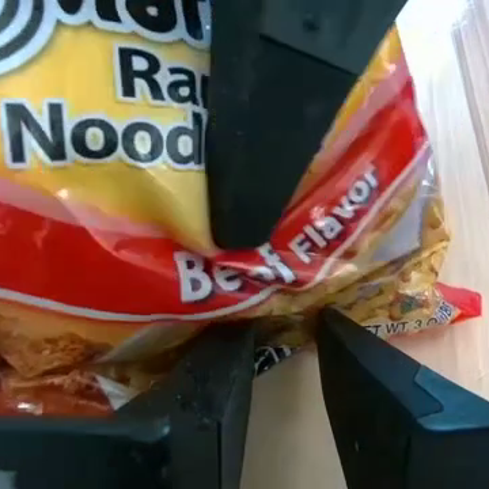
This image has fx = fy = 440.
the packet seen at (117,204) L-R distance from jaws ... 3.0 cm left
